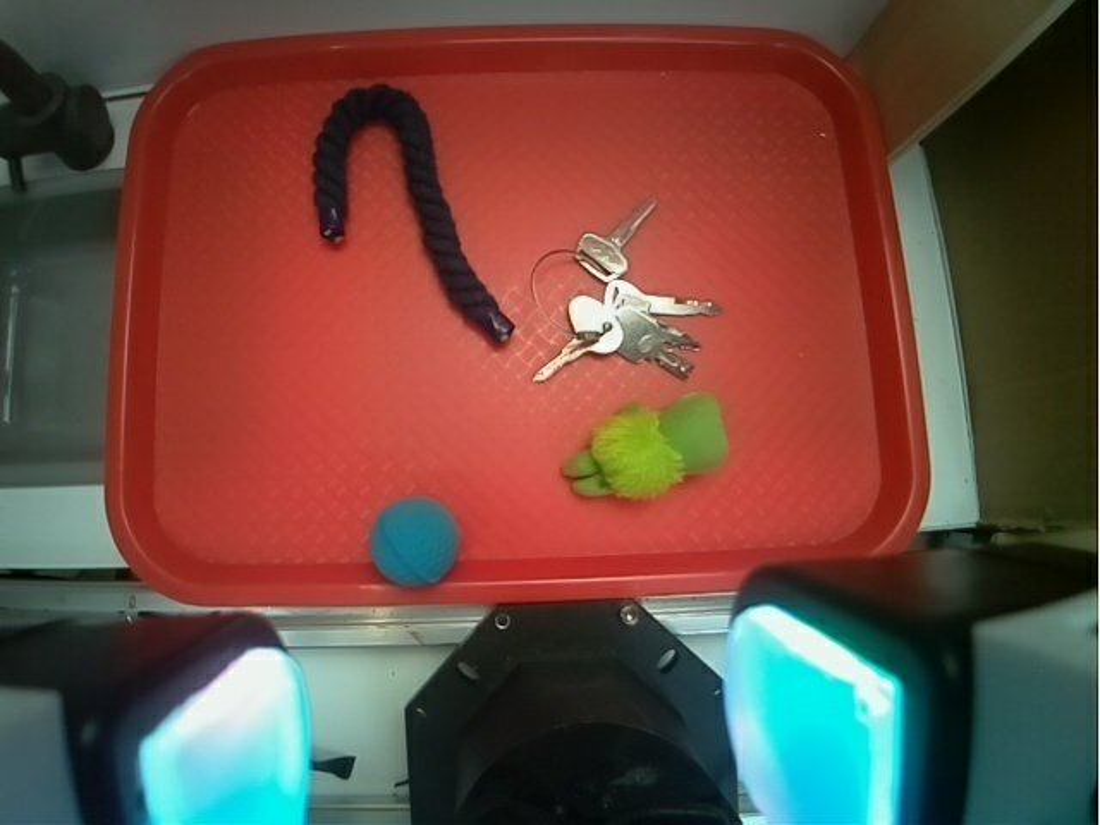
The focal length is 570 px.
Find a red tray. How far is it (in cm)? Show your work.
Location: (825, 103)
Endpoints: (114, 322), (910, 310)
Size in the image = √((910 − 114)² + (322 − 310)²) = 796 px
Real size ≈ 41.2 cm
Distance = focal length × real size ÷ size in the image = 570 × 41.2 ÷ 796 = 29.5 cm
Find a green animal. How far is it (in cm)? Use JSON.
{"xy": [650, 451], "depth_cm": 27.1}
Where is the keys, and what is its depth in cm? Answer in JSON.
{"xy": [623, 320], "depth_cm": 29.4}
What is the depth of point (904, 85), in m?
0.279
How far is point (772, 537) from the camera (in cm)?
28.9
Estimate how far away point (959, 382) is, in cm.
31.2
